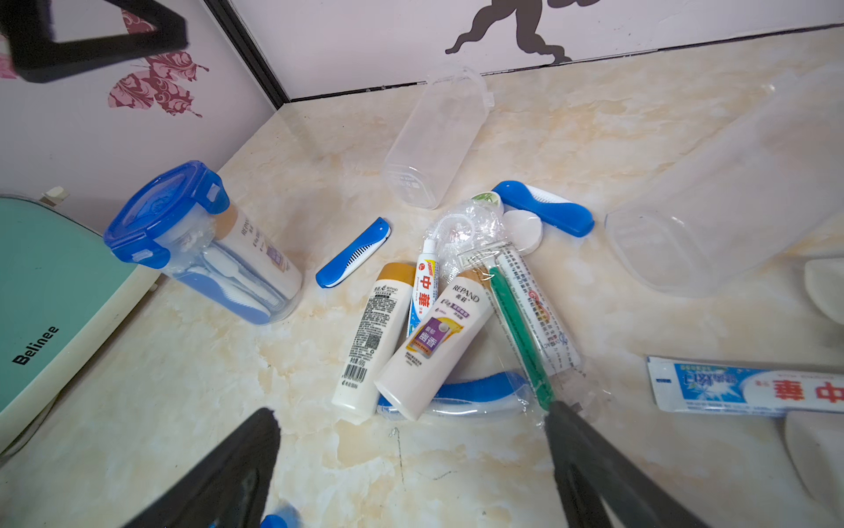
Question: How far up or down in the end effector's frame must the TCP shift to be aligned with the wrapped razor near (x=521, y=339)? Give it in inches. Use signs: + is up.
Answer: -1.9

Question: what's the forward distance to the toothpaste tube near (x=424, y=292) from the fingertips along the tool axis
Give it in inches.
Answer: 5.8

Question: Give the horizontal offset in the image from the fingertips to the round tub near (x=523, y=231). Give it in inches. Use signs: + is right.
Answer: 3.9

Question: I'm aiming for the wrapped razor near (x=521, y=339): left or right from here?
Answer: right

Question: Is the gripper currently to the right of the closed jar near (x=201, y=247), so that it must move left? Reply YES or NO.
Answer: YES

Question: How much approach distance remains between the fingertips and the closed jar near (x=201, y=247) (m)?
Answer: 0.148

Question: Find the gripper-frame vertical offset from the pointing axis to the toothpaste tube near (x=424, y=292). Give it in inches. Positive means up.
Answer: -2.0

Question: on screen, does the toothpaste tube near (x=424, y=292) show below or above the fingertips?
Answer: above

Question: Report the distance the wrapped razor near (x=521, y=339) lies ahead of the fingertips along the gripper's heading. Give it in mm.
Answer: 91

